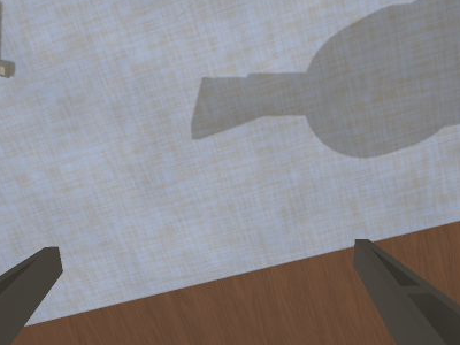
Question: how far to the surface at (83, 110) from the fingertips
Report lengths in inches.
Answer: Roughly 6.2 in.

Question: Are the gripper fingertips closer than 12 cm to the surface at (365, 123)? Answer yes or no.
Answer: No.

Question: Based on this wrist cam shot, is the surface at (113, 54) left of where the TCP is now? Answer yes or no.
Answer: Yes.

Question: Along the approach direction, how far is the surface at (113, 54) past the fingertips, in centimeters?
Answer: Roughly 12.3 cm.

